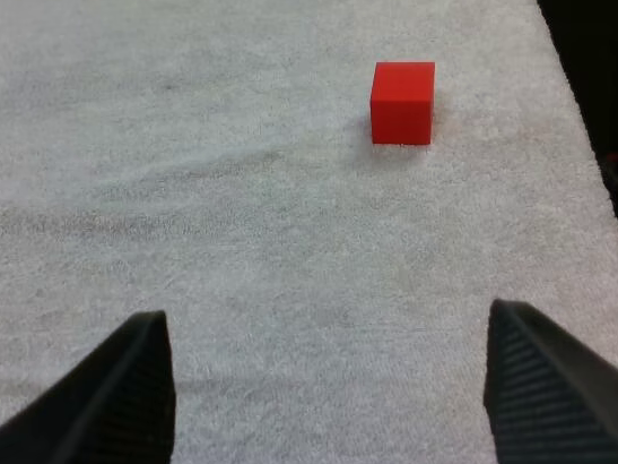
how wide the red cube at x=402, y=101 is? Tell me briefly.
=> About 0.039 meters, judging by the image.
